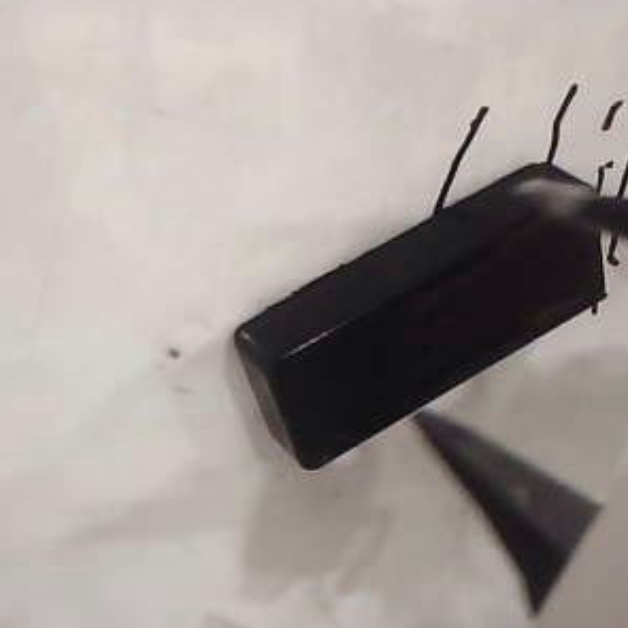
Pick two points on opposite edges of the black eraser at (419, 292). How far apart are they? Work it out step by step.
Physical span ≈ 5.4 cm
Opposite edges: (390, 241), (469, 377)
Apparent span = √((469 - 390)² + (377 - 241)²) = 157 px
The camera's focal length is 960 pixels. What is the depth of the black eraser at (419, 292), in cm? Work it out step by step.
Distance from the camera = focal length × physical span / apparent span = 960 × 5.4 / 157 = 33.0 cm
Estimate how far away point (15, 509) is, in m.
0.306
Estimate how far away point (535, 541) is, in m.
0.279
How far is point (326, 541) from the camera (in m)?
0.377
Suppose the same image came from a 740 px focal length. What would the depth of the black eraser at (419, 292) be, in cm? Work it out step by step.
Distance from the camera = focal length × physical span / apparent span = 740 × 5.4 / 157 = 25.5 cm
